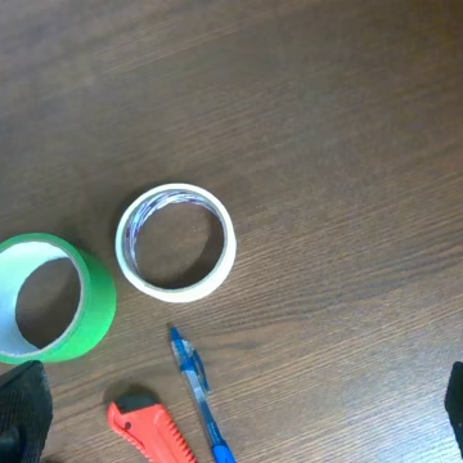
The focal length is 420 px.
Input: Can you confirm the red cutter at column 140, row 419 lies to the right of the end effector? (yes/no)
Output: No.
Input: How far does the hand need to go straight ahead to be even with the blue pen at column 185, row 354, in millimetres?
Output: Approx. 170 millimetres.
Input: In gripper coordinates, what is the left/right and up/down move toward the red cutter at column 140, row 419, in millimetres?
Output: 78 millimetres left, 169 millimetres down.
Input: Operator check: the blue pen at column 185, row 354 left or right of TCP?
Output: Left.
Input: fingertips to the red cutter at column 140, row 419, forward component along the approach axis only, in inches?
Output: Approx. 5.4 inches.
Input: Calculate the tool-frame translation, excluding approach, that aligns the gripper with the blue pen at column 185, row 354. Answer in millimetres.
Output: 50 millimetres left, 140 millimetres down.
